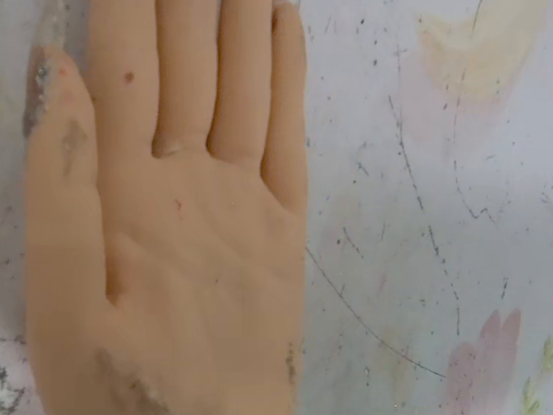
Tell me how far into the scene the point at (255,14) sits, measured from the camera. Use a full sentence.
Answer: In camera coordinates, the point at (255,14) has a depth of 13.4 cm.
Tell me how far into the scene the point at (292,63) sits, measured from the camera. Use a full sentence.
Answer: In camera coordinates, the point at (292,63) has a depth of 14.7 cm.
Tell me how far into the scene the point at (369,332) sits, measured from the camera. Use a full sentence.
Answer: In camera coordinates, the point at (369,332) has a depth of 24.4 cm.
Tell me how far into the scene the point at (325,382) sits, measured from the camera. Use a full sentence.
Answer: In camera coordinates, the point at (325,382) has a depth of 22.2 cm.
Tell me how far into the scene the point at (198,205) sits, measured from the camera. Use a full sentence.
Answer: In camera coordinates, the point at (198,205) has a depth of 11.8 cm.
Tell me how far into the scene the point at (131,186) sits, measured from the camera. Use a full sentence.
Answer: In camera coordinates, the point at (131,186) has a depth of 10.7 cm.
